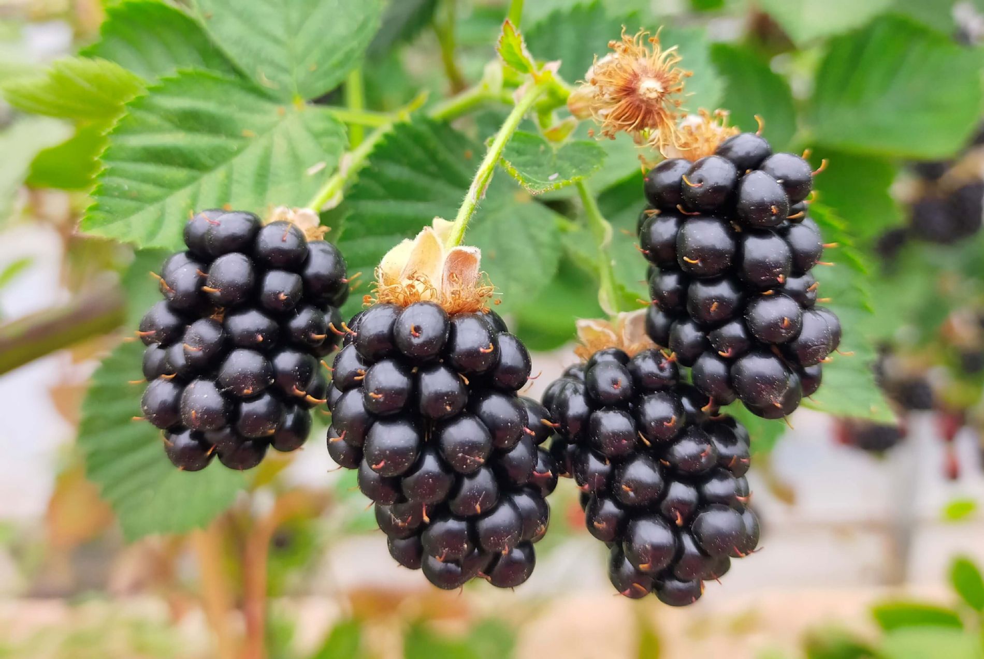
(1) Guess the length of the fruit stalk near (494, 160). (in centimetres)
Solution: around 1.8 centimetres
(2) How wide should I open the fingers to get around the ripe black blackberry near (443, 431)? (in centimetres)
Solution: around 1.7 centimetres
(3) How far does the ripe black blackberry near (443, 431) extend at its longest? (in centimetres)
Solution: around 2.8 centimetres
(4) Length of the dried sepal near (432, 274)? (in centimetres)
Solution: around 1.1 centimetres
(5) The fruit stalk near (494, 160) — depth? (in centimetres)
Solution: around 7.6 centimetres
